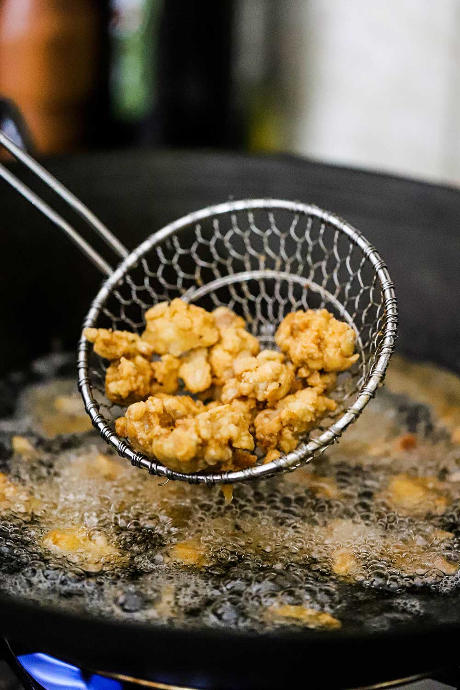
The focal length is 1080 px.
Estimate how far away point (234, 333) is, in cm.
47.8
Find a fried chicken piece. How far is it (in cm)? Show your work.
Pixel: (186, 434)
Edges: (115, 423), (253, 444)
Size in pixels = √((253 − 115)² + (444 − 423)²) = 140 px
Real size ≈ 5.4 cm
Depth = focal length × real size ÷ size in pixels = 1080 × 5.4 ÷ 140 = 41.7 cm
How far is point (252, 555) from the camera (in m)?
0.444
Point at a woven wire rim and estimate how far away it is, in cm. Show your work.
Pixel: (303, 447)
Edges: (94, 425), (389, 276)
Size in pixels = √((389 − 94)² + (425 − 276)²) = 330 px
Real size ≈ 13.5 cm
Depth = focal length × real size ÷ size in pixels = 1080 × 13.5 ÷ 330 = 44.2 cm
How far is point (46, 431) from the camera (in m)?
0.533
